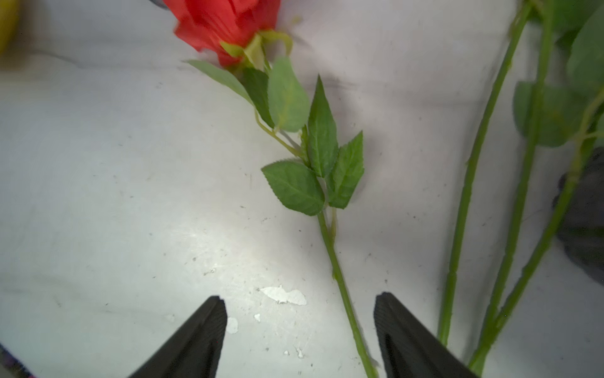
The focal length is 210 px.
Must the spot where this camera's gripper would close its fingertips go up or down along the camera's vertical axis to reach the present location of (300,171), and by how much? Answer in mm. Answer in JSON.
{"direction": "up", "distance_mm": 59}

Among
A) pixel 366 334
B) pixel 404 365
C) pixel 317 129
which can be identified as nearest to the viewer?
pixel 404 365

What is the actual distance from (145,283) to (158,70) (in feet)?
0.523

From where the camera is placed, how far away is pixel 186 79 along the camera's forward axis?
0.171m

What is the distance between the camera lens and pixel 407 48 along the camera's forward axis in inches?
6.42

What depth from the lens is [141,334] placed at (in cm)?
16.4

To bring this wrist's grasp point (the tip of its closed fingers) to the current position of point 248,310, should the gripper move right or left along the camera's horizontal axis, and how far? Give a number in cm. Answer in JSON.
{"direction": "left", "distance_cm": 3.9}

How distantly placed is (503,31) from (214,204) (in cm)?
25.4

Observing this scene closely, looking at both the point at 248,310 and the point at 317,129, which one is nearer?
the point at 317,129

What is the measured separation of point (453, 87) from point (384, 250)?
0.126 metres

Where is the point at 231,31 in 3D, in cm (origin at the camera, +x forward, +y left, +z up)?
(12.7, 4.0, 8.5)

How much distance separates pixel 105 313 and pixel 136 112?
0.150 m

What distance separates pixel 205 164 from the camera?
0.549 ft

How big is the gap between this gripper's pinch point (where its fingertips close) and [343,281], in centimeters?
7.3

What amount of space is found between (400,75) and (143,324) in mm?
268

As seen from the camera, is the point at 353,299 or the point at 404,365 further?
the point at 353,299

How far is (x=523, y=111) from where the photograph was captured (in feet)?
0.506

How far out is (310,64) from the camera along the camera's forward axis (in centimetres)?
16.6

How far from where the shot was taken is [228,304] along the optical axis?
162 mm

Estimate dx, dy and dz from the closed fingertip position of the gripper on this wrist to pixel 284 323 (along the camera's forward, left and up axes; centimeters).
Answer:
(6.4, 1.1, -4.6)

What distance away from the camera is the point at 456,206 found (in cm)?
15.7

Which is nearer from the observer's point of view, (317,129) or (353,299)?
(317,129)

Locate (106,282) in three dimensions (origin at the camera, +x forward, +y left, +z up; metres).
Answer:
(0.167, 0.152, -0.072)

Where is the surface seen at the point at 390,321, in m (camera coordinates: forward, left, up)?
(0.087, -0.038, -0.052)

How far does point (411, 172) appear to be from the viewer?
159 millimetres

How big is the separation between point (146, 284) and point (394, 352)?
178 mm

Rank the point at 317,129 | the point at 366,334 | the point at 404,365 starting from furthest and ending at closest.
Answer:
1. the point at 366,334
2. the point at 317,129
3. the point at 404,365
